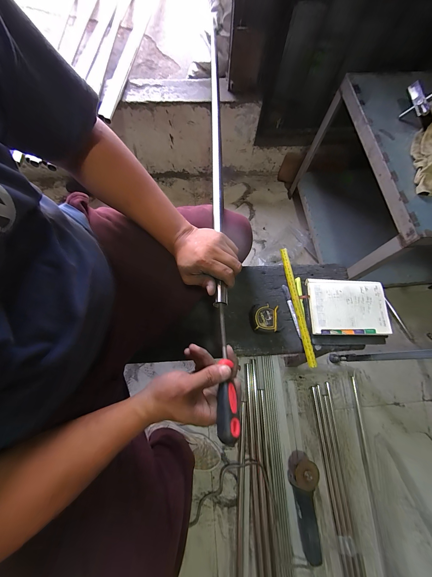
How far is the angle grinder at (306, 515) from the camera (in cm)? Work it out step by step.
Edge pixels: (305, 453), (310, 565)
Real span parallel to the image plane ≈ 37.2 cm
Span in the image = √((310 - 305)² + (565 - 453)²) = 112 px
Focal length ≈ 230 px
Distance from the camera = focal length × real span / span in the image = 230 × 37.2 / 112 = 76.4 cm
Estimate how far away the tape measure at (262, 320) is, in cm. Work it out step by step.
Edge pixels: (249, 318), (277, 318)
Real span parallel to the image plane ≈ 7.3 cm
Span in the image = 277 - 249 = 28 px
Distance from the camera = focal length × real span / span in the image = 230 × 7.3 / 28 = 60.0 cm
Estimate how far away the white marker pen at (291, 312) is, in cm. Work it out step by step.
Edge pixels: (283, 285), (301, 339)
Real span parallel to the image plane ≈ 15.5 cm
Span in the image = √((301 - 283)² + (339 - 285)²) = 57 px
Distance from the camera = focal length × real span / span in the image = 230 × 15.5 / 57 = 62.5 cm
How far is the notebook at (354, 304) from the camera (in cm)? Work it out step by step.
Edge pixels: (309, 308), (387, 309)
Real span parallel to the image plane ≈ 21.1 cm
Span in the image = √((387 - 309)² + (309 - 308)²) = 78 px
Distance from the camera = focal length × real span / span in the image = 230 × 21.1 / 78 = 62.2 cm
